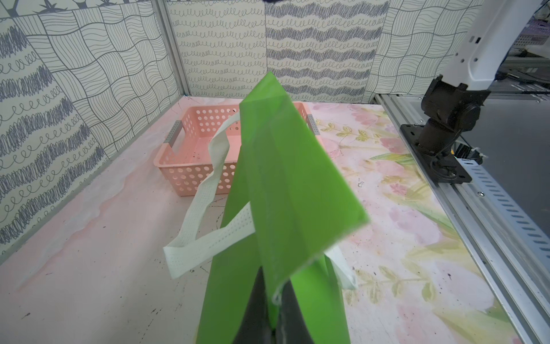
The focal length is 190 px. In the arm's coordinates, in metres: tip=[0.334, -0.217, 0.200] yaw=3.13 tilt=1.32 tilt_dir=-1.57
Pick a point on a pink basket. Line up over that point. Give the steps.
Pink basket: at (184, 165)
Going straight down, the gripper lands: below the picture
Gap right in the picture ≈ -0.149 m
Gap up in the picture ≈ 0.201 m
Picture right, in the arm's axes = (cos(yaw), sin(yaw)) = (cos(3.13), sin(3.13)) = (-1.000, 0.012)
Picture up, in the arm's axes = (-sin(yaw), cos(yaw)) = (-0.012, -1.000)
Move = gap right · picture right + gap up · picture up = -0.149 · (-1.000, 0.012) + 0.201 · (-0.012, -1.000) = (0.147, -0.203) m
New position = tip + move = (0.334, -0.217) + (0.147, -0.203) = (0.481, -0.420) m
Distance to move = √(0.147² + (-0.203)²) = 0.251 m
Lined up to begin with (within 0.02 m)? 0.251 ≥ 0.02, so no
